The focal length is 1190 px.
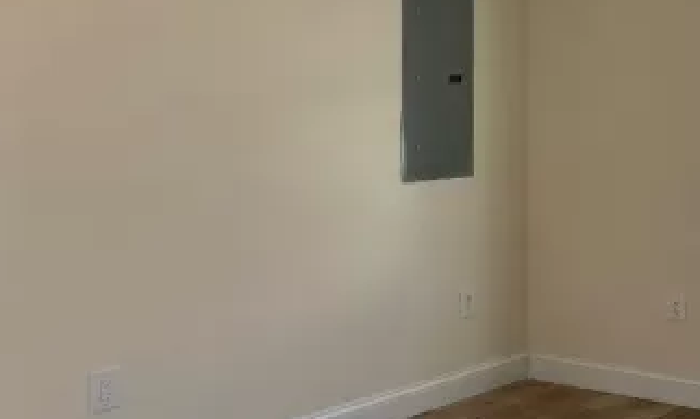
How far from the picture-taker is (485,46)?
5.13 meters

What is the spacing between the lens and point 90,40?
3.72 m

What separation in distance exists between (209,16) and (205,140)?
0.41 m

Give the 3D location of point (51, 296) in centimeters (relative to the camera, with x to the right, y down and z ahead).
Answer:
(-87, 25, 371)

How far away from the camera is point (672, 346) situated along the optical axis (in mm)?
4960

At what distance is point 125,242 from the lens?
12.7 ft

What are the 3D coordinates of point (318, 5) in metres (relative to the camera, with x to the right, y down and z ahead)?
(-0.12, -0.75, 4.41)

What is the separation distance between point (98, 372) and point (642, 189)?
2370 millimetres

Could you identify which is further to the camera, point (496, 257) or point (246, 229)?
point (496, 257)

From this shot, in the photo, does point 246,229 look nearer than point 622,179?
Yes

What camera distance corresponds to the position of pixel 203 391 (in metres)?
4.16

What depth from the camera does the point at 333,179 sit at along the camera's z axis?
453 centimetres

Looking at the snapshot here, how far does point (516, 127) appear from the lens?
5330mm

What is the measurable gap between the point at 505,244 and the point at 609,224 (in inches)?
19.3

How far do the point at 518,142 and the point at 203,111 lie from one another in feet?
5.87

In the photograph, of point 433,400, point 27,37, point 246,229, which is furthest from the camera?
point 433,400

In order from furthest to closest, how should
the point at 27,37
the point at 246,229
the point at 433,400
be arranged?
the point at 433,400, the point at 246,229, the point at 27,37

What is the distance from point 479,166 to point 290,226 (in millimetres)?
1118

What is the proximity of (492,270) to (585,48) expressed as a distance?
3.49 ft

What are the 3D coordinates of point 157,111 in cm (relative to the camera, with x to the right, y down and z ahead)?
(-61, -32, 393)

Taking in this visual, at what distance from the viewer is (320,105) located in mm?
4457

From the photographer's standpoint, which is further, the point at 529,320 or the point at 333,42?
the point at 529,320

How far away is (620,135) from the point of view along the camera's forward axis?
504cm
